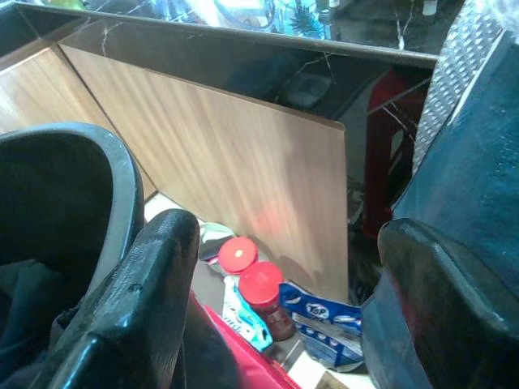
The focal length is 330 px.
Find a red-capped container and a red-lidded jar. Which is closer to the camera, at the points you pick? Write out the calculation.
Red-capped container: at (238, 251), depth ≈ 90.3 cm
Red-lidded jar: at (260, 279), depth ≈ 81.4 cm
Depths: 81.4 < 90.3
Closer to the camera: red-lidded jar
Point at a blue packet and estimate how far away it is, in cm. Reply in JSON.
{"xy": [327, 323], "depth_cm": 73.6}
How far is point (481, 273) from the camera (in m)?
0.066
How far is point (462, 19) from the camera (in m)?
0.195
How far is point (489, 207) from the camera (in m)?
0.202
